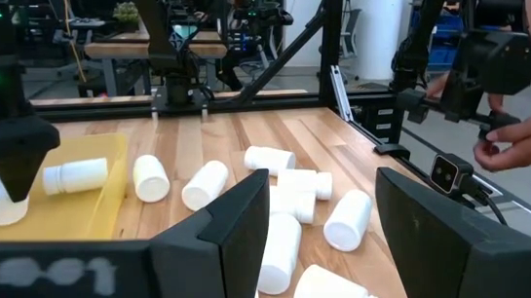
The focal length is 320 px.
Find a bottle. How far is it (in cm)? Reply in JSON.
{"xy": [203, 188], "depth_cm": 38.1}
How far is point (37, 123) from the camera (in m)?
0.305
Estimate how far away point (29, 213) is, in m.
0.373
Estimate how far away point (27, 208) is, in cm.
38.0
